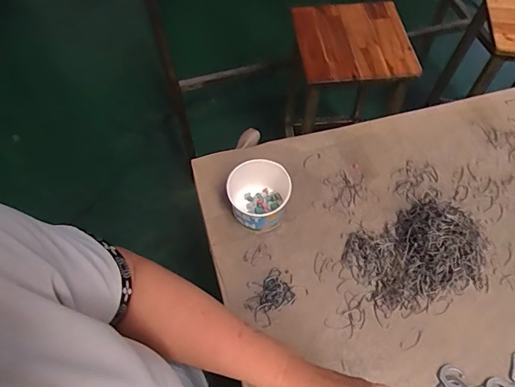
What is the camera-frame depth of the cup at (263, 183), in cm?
62.9
